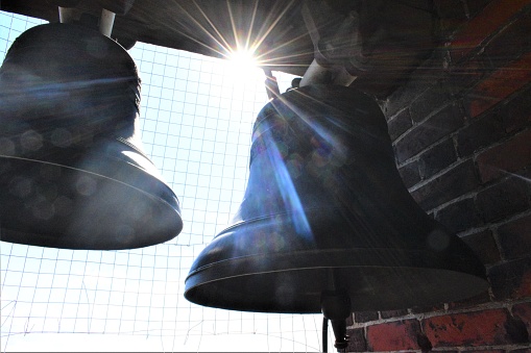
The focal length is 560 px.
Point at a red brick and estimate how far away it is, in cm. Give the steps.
Pixel: (467, 329)
Opposite edges: (425, 331), (504, 326)
Apparent span = √((504 - 425)² + (331 - 326)²) = 79 px
Actual span ≈ 18.0 cm
Depth = focal length × actual span / apparent span = 560 × 18.0 / 79 = 127.6 cm
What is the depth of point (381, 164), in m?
1.224
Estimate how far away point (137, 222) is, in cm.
132.7
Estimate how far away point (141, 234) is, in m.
1.324
